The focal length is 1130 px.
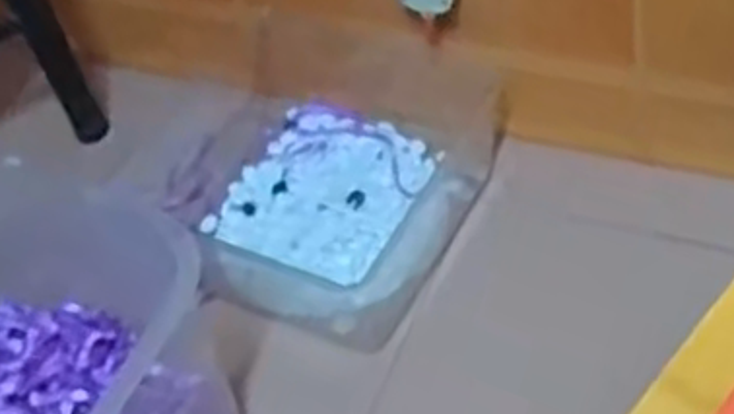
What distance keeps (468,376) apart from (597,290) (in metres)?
0.21

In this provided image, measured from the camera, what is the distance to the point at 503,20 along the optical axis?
1125mm

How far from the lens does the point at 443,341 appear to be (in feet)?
3.92

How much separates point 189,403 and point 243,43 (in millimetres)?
505

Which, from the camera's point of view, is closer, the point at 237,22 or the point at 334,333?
the point at 334,333

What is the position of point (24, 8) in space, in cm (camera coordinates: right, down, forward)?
(-35.9, -21.0, 126.1)

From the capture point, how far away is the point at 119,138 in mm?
1434

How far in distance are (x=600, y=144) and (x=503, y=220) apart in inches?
5.46

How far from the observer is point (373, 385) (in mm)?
1115

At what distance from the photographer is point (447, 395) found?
3.923 feet

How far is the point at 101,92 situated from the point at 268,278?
39.4 cm

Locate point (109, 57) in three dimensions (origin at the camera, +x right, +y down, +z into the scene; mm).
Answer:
(-302, -178, 1402)

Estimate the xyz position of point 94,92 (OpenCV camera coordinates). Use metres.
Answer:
(-0.322, -0.138, 1.414)

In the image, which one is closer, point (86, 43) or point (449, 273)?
point (449, 273)

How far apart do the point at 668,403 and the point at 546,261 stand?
85.8 cm

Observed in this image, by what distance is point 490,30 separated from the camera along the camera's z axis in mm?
1138

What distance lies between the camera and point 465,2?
1.11 meters

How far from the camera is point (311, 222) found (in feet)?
4.01

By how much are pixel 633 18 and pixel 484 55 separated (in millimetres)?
173

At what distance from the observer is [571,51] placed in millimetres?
1128

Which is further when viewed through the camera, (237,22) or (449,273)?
(237,22)
